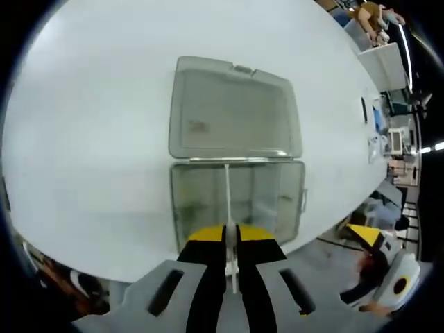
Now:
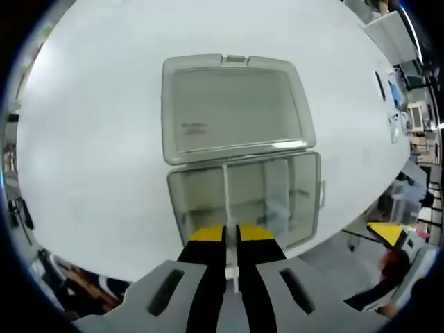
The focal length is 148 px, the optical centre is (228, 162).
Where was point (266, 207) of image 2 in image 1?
[252, 209]
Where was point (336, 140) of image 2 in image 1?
[319, 153]
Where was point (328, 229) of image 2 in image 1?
[309, 232]
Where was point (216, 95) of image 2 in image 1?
[221, 99]
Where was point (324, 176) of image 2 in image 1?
[307, 184]
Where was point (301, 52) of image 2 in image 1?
[298, 71]
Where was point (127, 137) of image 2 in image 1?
[128, 127]
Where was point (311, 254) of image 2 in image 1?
[290, 258]
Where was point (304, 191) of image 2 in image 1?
[287, 196]
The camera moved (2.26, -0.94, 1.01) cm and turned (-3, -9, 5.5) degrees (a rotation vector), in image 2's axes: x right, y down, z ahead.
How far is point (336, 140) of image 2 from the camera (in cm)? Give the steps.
In image 1: (319, 153)
Lens distortion: too large to triangulate
Depth ≈ 20.9 cm
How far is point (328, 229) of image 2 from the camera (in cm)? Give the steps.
In image 1: (309, 232)
Lens distortion: too large to triangulate
Depth ≈ 22.5 cm
